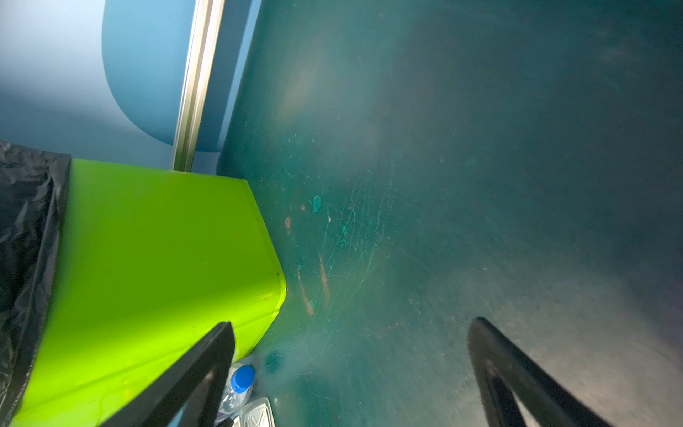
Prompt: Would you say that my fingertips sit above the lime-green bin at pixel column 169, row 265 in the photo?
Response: No.

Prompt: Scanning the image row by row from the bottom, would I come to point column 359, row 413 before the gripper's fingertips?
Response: Yes.

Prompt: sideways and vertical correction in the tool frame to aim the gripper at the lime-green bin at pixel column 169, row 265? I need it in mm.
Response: You'd move 184 mm to the left and 93 mm down.

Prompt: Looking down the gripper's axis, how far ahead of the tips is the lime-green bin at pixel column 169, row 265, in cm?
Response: Something like 14.1 cm.

